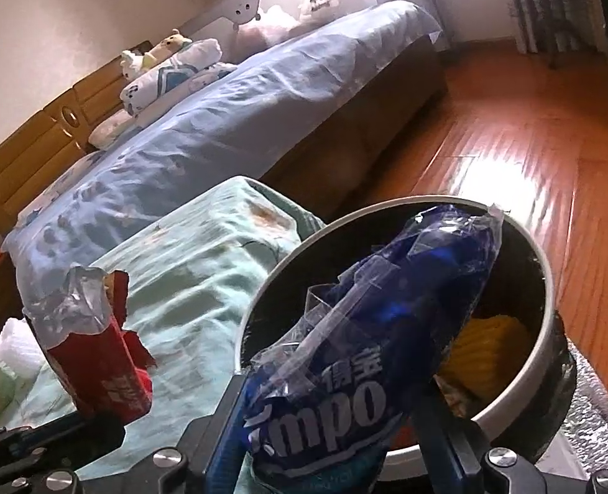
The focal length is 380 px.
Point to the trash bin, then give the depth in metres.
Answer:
(548, 294), 0.161 metres

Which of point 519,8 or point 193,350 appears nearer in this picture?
point 193,350

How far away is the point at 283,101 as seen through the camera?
0.924 metres

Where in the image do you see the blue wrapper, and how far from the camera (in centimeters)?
(371,356), 9.4 centimeters

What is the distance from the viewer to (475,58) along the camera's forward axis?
1.951 m

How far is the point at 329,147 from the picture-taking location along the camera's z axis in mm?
1096

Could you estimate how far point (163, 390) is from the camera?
0.224 m

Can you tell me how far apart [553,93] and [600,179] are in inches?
27.45

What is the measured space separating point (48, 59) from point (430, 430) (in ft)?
10.307

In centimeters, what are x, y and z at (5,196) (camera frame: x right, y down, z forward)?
(-195.4, -38.8, 193.9)

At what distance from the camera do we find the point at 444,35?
206.7 cm

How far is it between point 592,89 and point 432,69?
0.736 meters

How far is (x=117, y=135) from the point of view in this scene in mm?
2328

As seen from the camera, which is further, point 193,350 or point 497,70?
point 497,70

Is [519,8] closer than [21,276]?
No

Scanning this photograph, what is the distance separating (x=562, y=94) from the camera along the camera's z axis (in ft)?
4.137

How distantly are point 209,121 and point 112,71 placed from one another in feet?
7.528

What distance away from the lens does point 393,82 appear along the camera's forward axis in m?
1.310

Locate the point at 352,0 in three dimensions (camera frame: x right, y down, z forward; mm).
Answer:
(217, -1253, 1639)
